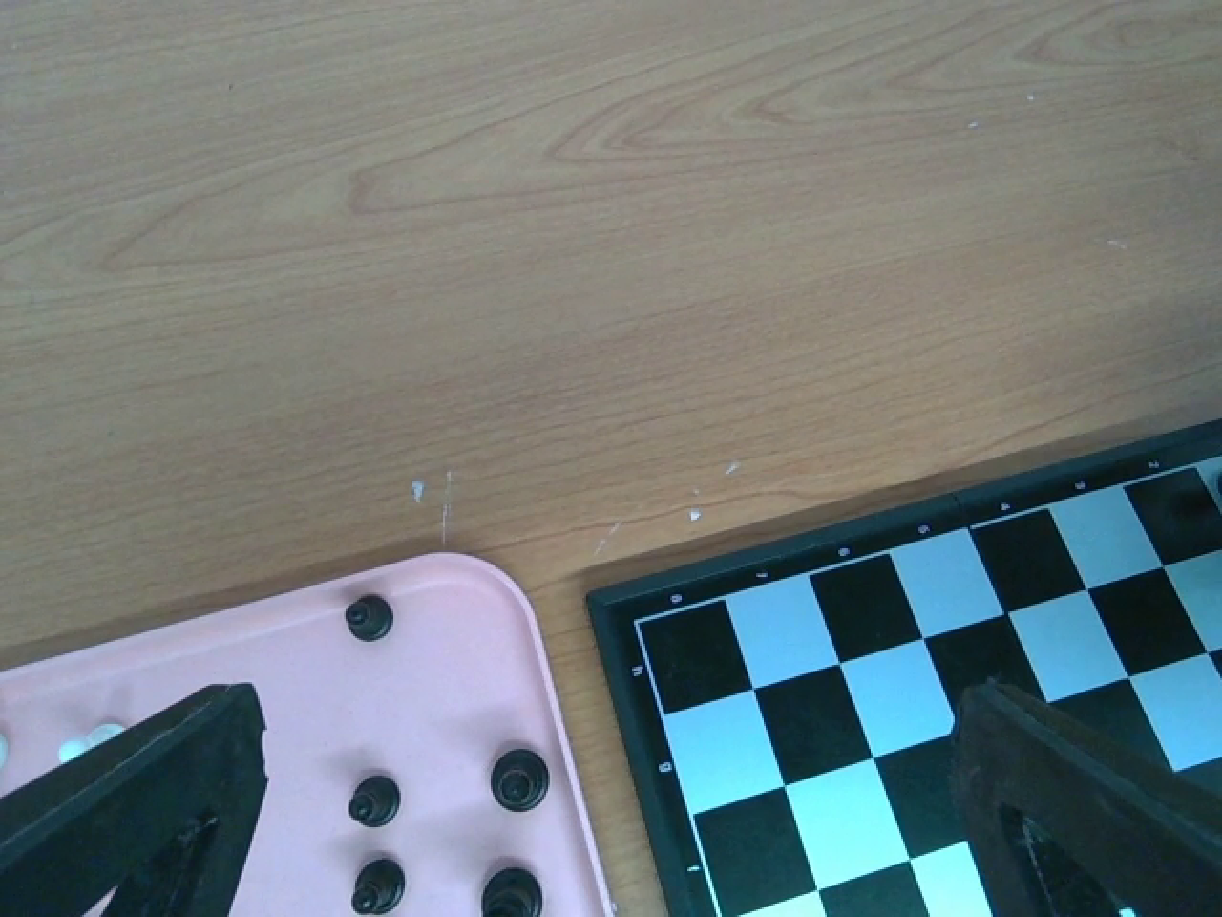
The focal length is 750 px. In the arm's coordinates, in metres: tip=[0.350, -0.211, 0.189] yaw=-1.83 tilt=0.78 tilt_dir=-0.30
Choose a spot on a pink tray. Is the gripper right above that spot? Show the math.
Pink tray: pixel (422, 705)
Going straight down, the gripper lands at: (585, 730)
Error right in the picture ≈ -0.057 m
Error up in the picture ≈ 0.008 m
Picture right, in the arm's axes = (cos(yaw), sin(yaw)) = (cos(-1.83), sin(-1.83)) = (-0.256, -0.967)
Picture up, in the arm's axes = (-sin(yaw), cos(yaw)) = (0.967, -0.256)
Move = error right × picture right + error up × picture up = -0.057 × (-0.256, -0.967) + 0.008 × (0.967, -0.256) = (0.022, 0.053) m
Target = tip + move = (0.350, -0.211) + (0.022, 0.053) = (0.372, -0.158) m
Length of the move = √(0.022² + 0.053²) = 0.057 m
Lined up (within 0.02 m)? 0.057 ≥ 0.02, so no
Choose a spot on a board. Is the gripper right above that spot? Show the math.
Board: pixel (787, 677)
Going straight down, the gripper lands at: (585, 730)
Error right in the picture ≈ 0.068 m
Error up in the picture ≈ 0.018 m
Picture right, in the arm's axes = (cos(yaw), sin(yaw)) = (cos(-1.83), sin(-1.83)) = (-0.256, -0.967)
Picture up, in the arm's axes = (-sin(yaw), cos(yaw)) = (0.967, -0.256)
Move = error right × picture right + error up × picture up = 0.068 × (-0.256, -0.967) + 0.018 × (0.967, -0.256) = (0.000, -0.070) m
Target = tip + move = (0.350, -0.211) + (0.000, -0.070) = (0.350, -0.281) m
Length of the move = √(0.000² + (-0.070)²) = 0.070 m
Lined up (within 0.02 m)? 0.070 ≥ 0.02, so no
